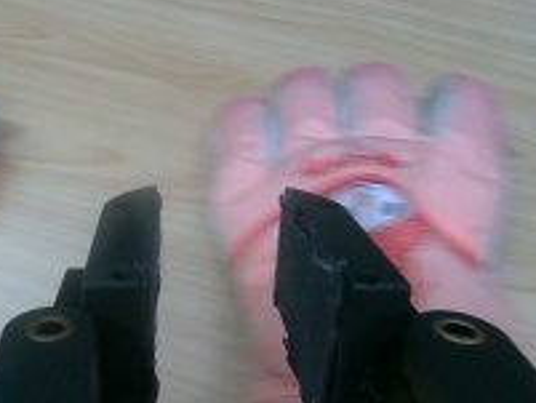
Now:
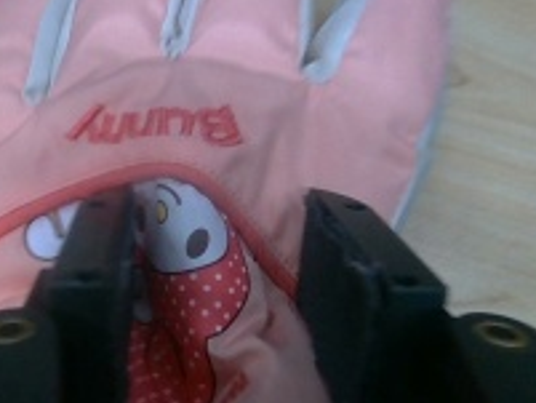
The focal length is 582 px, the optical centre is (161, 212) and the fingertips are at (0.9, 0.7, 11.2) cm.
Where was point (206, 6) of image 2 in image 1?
[356, 111]
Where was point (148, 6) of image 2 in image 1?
[322, 114]
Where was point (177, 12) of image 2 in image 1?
[339, 115]
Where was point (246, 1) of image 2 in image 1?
[379, 107]
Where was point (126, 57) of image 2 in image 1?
[318, 139]
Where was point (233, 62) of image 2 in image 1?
[381, 136]
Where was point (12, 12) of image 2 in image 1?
[237, 123]
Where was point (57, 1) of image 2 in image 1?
[262, 116]
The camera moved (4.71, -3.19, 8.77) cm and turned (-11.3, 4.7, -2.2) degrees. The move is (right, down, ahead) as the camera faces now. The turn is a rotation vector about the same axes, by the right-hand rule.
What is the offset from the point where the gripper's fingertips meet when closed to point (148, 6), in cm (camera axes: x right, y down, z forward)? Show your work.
In image 1: (322, 114)
Lens distortion: small
With the camera's turn undone = (322, 114) rotated by (11.3, -4.7, 2.2) degrees = (285, -1)
Disparity in x = 285 - 148 = 137 px
Pixels from centre = 285 - 161 = 124 px
Depth = (focal length * move right - pixels from centre * move ahead) / disparity = (582 * 4.71 - 124 * 8.77) / 137 = (2741.22 - 1087.48) / 137 = 1653.74 / 137 = 12.1 cm
Right of the camera = (x - centre x) * depth / focal length = (148 - 161) * 12.1 / 582 = -0.3 cm
Down from the camera = (y - centre y) * depth / focal length = (6 - 212) * 12.1 / 582 = -4.3 cm
Offset = (right, down, depth) - fingertips = (-0.3, -4.3, 12.1) - (0.9, 0.7, 11.2) = (-1.2, -5.0, 0.9) cm
Would the fingertips close on that exact spot? no
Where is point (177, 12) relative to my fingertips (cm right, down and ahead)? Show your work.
In image 1: (339, 115)
Lens distortion: small
With the camera's turn undone = (339, 115) rotated by (11.3, -4.7, 2.2) degrees = (302, 1)
Disparity in x = 302 - 177 = 125 px
Pixels from centre = 302 - 161 = 141 px
Depth = (focal length * move right - pixels from centre * move ahead) / disparity = (582 * 4.71 - 141 * 8.77) / 125 = (2741.22 - 1236.57) / 125 = 1504.65 / 125 = 12.0 cm
Right of the camera = (x - centre x) * depth / focal length = (177 - 161) * 12.0 / 582 = 0.3 cm
Down from the camera = (y - centre y) * depth / focal length = (12 - 212) * 12.0 / 582 = -4.1 cm
Offset = (right, down, depth) - fingertips = (0.3, -4.1, 12.0) - (0.9, 0.7, 11.2) = (-0.6, -4.8, 0.8) cm
Would the fingertips close on that exact spot? no
